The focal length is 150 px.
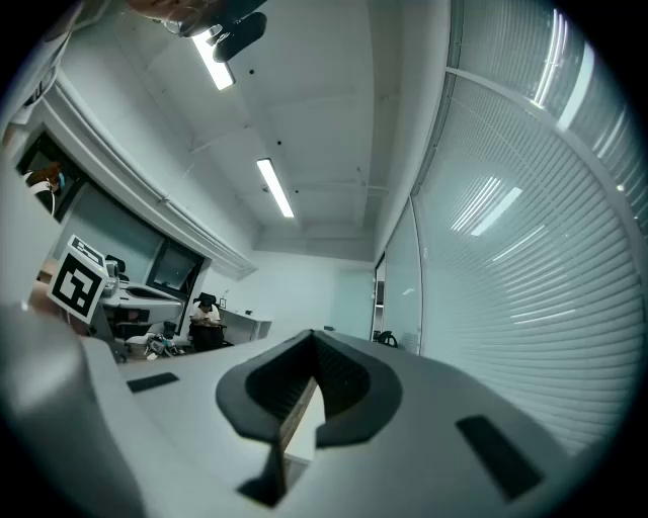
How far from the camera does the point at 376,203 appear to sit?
312.5 cm

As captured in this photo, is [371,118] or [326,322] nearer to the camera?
[371,118]

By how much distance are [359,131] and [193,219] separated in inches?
110.44

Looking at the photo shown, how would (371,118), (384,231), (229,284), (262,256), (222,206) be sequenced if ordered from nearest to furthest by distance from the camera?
(371,118) → (384,231) → (222,206) → (229,284) → (262,256)

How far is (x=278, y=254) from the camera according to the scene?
3.869 m

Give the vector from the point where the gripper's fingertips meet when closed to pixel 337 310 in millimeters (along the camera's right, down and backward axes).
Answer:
(411, 1064, -2971)

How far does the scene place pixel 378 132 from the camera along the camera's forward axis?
1.778 metres

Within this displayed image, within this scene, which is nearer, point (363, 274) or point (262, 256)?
point (363, 274)

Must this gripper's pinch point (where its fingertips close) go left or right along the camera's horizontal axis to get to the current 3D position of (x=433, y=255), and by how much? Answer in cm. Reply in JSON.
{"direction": "right", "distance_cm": 81.9}

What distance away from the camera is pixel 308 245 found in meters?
3.875

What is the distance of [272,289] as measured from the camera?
348.1cm

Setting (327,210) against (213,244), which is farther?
(327,210)

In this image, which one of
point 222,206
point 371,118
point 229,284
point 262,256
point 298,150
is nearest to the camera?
point 371,118

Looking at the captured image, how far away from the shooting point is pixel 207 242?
2.568 metres

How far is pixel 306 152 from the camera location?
7.372ft

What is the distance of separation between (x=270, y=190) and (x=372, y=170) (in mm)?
1801

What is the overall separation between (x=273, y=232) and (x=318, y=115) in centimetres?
311.8

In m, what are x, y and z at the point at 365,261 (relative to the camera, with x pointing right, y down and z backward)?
(1.089, 0.109, -3.467)

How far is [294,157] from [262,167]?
0.794m

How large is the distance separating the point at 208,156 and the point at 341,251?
350.5cm

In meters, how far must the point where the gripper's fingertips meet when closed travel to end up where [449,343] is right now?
0.938

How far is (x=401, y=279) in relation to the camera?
5.050ft

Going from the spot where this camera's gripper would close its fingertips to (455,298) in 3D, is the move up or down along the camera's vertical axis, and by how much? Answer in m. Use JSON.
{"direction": "down", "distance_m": 0.170}

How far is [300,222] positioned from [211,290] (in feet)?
8.695

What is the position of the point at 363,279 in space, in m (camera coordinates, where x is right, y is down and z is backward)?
(1.011, 0.508, -3.279)

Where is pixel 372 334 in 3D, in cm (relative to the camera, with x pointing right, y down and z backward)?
(106.8, 154.4, -274.7)

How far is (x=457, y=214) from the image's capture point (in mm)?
673
